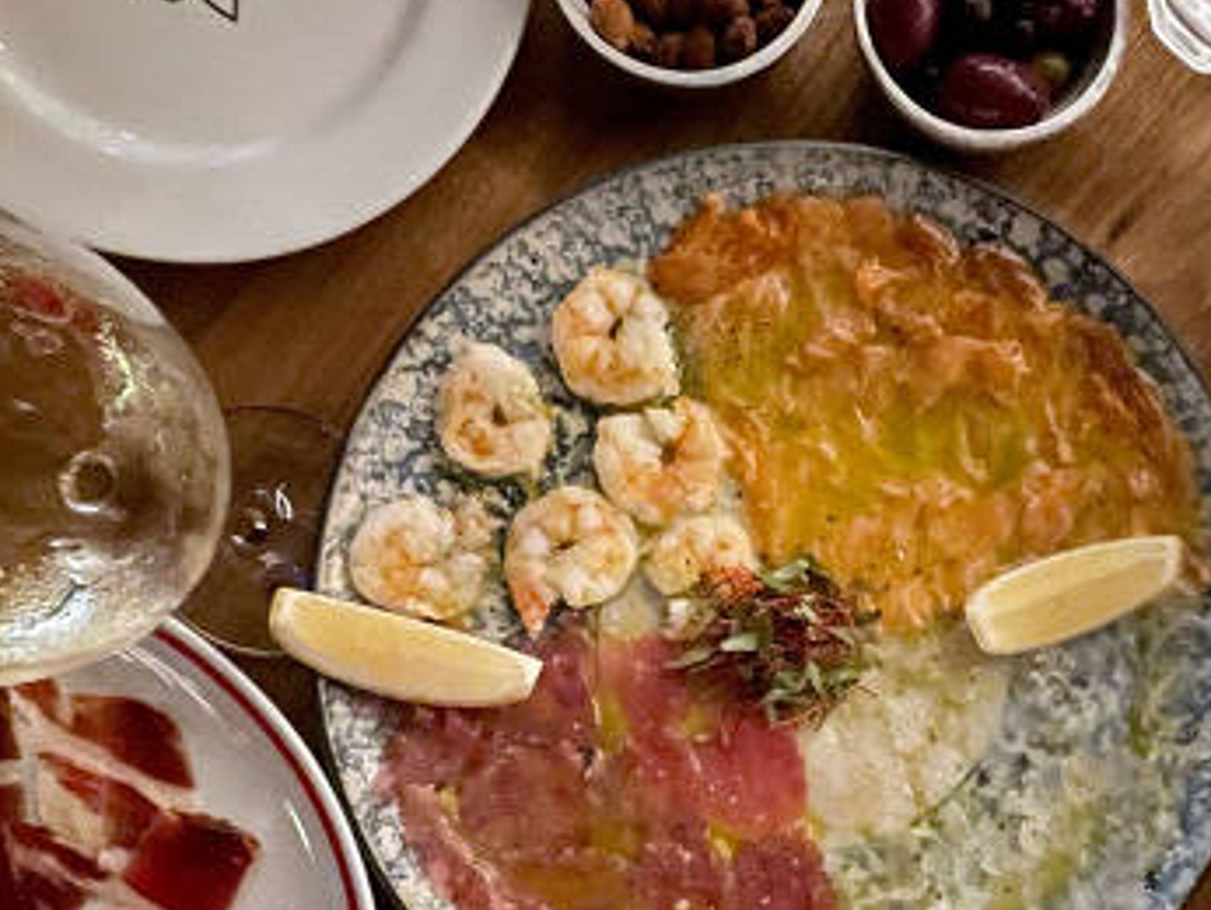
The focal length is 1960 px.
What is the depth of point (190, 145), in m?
0.591
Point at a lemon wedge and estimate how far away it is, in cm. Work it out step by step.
Pixel: (397, 652)
Edges: (267, 617), (533, 687)
Size in pixels = √((533 − 267)² + (687 − 617)²) = 275 px
True size ≈ 8.2 cm
Distance from the camera = focal length × true size / size in pixels = 1960 × 8.2 / 275 = 58.4 cm
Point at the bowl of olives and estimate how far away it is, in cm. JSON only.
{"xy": [988, 5], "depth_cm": 60.5}
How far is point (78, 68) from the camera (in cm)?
58.6
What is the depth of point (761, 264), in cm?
62.0
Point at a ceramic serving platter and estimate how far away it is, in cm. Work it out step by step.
Pixel: (1055, 698)
Edges: (460, 278), (1181, 901)
Size in pixels = √((1181 − 460)² + (901 − 278)²) = 953 px
True size ≈ 30.2 cm
Distance from the camera = focal length × true size / size in pixels = 1960 × 30.2 / 953 = 62.1 cm
